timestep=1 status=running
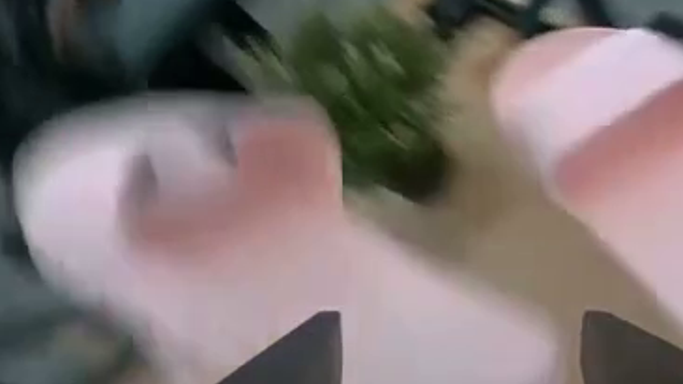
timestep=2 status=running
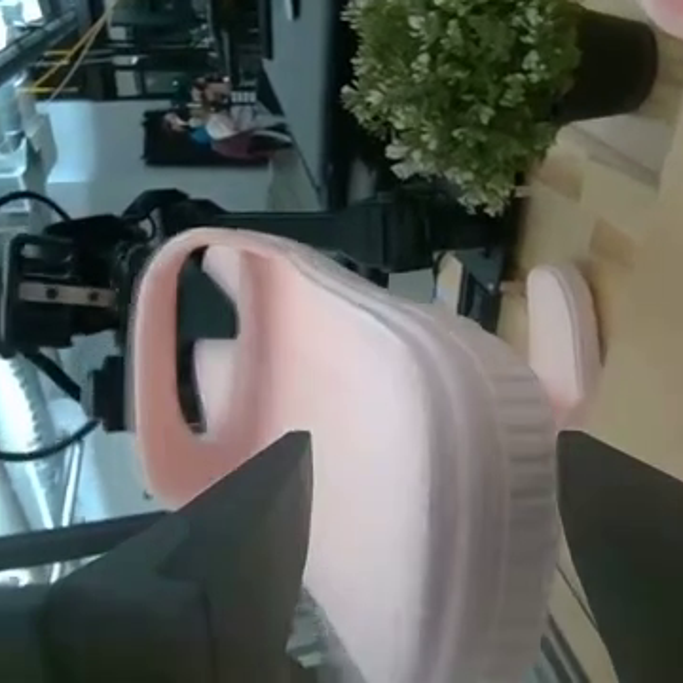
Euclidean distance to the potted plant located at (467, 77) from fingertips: 32.4 cm
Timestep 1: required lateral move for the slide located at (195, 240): Left
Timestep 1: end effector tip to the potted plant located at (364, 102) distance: 38.2 cm
